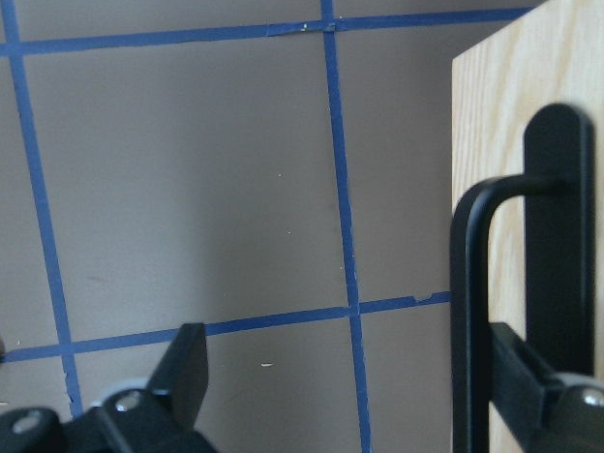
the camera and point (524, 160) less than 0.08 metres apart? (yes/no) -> No
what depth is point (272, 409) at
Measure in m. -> 0.393
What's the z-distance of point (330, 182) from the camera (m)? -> 0.375
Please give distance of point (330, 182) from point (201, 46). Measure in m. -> 0.147
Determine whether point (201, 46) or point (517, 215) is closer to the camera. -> point (517, 215)
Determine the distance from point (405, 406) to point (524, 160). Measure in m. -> 0.300
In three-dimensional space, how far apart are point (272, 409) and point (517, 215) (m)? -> 0.290
